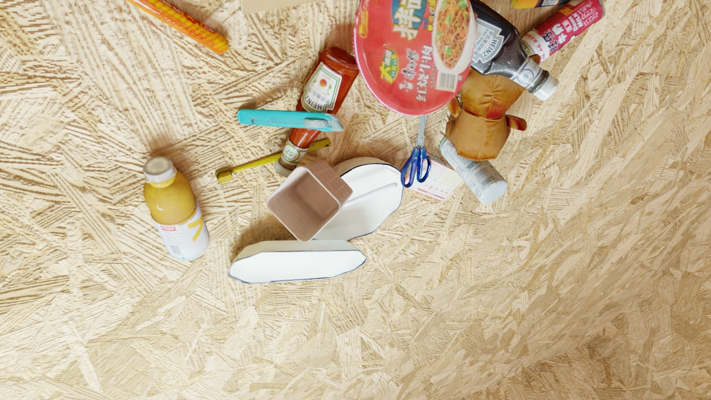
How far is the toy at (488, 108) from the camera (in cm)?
84.6
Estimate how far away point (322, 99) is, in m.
0.706
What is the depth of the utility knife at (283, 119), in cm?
70.2
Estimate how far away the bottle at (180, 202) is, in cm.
74.5
